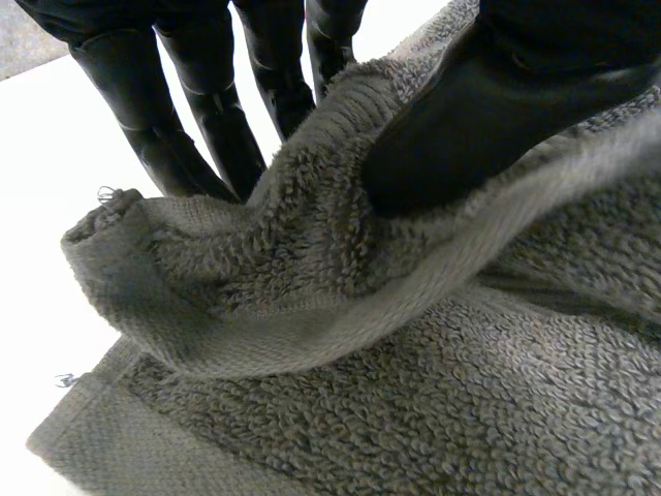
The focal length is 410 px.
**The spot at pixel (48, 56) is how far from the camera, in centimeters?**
about 51.8 cm

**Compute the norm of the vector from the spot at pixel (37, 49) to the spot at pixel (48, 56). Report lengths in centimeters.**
about 1.2 cm

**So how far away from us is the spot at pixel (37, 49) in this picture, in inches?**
about 20.1 in

